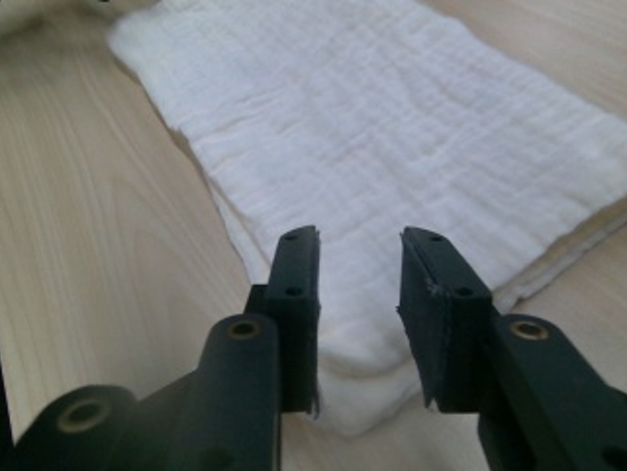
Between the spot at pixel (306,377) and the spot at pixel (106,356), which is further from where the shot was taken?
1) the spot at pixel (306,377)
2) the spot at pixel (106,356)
2) the spot at pixel (106,356)

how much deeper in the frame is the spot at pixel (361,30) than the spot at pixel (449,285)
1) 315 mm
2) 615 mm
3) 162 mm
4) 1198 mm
3) 162 mm

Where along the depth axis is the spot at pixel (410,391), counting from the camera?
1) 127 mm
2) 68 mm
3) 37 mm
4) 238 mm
1) 127 mm

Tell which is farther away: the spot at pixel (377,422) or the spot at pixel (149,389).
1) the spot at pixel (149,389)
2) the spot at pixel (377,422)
1) the spot at pixel (149,389)

